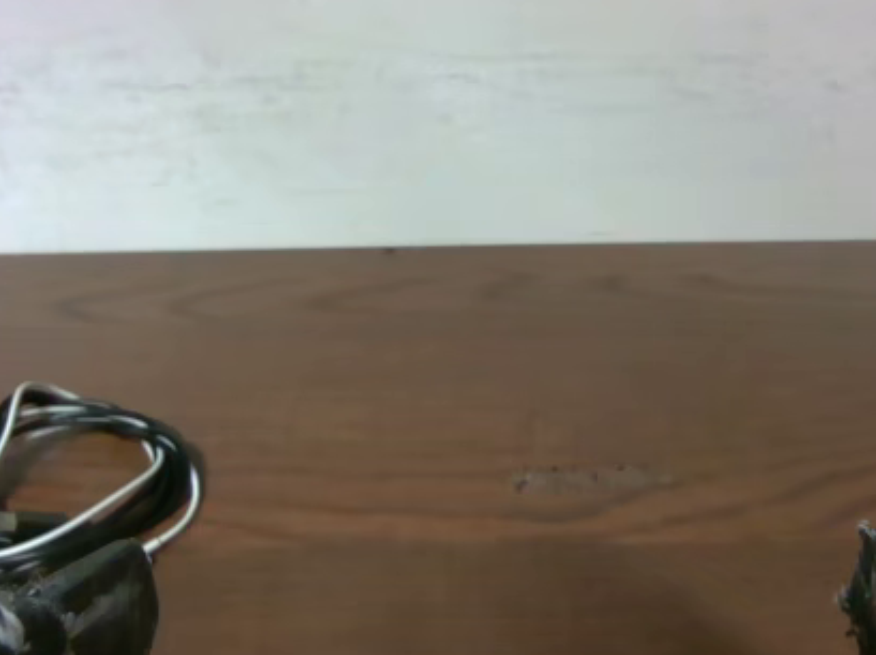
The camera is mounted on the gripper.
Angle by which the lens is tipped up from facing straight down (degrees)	61
